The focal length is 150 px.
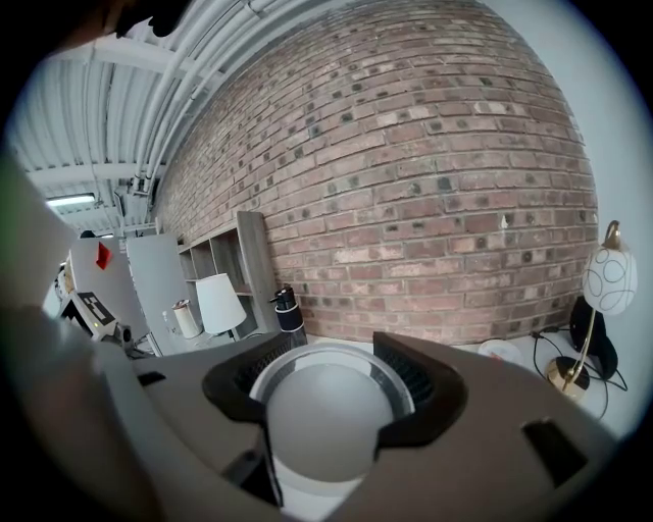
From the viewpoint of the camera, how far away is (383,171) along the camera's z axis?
1.345 feet

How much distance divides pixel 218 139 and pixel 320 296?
3.742 ft

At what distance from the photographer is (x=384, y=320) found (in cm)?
50.4

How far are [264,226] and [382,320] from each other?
613mm

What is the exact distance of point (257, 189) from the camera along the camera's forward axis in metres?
0.630

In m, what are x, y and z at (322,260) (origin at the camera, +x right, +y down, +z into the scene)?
(-0.025, 0.003, 0.560)

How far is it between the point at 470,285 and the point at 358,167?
0.501 metres

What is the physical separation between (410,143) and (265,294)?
74.9 cm

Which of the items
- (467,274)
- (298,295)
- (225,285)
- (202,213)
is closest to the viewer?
(467,274)

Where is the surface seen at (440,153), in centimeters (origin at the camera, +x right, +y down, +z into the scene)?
(31.2, -30.0, 32.8)

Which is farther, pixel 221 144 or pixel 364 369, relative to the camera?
pixel 221 144

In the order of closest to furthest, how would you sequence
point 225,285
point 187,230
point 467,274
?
1. point 467,274
2. point 225,285
3. point 187,230

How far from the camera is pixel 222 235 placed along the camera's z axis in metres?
0.631

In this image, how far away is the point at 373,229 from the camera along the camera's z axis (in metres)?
0.460

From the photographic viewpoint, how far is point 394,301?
476mm

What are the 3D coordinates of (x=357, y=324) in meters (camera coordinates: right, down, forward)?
(0.106, 0.248, 0.553)

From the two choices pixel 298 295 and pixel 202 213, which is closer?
pixel 298 295

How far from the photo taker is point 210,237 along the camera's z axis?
24.48 inches

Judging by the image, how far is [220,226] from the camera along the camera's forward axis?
0.818 m

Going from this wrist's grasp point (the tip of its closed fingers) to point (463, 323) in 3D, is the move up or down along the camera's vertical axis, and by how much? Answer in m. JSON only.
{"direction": "down", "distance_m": 0.156}

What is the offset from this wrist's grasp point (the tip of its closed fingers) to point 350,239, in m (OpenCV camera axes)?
(0.075, -0.120, 0.392)

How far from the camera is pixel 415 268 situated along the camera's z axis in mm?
429

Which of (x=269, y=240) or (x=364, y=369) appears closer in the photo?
(x=364, y=369)

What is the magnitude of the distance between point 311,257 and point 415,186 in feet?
1.380

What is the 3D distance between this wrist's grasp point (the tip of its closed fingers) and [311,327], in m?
0.610

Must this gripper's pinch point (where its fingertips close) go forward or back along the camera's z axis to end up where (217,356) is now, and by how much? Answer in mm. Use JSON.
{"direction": "back", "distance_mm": 56}

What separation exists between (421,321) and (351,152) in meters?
0.599
